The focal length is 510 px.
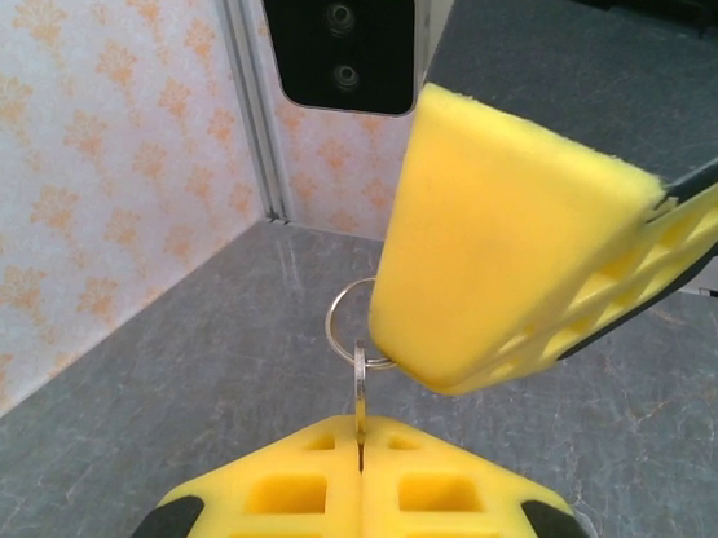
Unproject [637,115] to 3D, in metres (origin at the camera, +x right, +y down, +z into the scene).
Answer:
(0.036, -0.020, 0.064)

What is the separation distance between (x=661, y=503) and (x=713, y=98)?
0.406 metres

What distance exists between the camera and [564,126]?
0.211 feet

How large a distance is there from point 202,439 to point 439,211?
46.4cm

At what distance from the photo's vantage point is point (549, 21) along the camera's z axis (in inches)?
3.01

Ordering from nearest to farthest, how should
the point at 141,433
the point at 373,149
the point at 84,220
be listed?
1. the point at 141,433
2. the point at 84,220
3. the point at 373,149

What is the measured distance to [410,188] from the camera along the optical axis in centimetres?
7.0

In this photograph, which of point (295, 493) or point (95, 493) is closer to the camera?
point (295, 493)

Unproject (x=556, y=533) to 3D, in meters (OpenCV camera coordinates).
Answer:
(0.022, 0.030, 0.058)

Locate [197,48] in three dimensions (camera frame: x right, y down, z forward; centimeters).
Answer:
(-22.8, -31.2, 70.4)

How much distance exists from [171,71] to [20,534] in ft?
1.803

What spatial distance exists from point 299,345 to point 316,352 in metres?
0.023

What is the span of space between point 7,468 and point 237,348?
237 millimetres

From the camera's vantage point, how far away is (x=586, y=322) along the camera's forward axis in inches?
3.44

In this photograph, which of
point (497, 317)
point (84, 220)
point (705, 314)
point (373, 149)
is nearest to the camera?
point (497, 317)

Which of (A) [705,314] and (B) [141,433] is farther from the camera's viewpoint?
(A) [705,314]

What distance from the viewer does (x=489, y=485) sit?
6.8 centimetres

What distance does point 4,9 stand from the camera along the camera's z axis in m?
0.489

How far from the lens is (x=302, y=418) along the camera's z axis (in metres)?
0.481

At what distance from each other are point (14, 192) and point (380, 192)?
1.584 ft

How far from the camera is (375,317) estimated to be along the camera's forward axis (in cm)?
7.5

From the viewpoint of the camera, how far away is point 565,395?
0.469 m
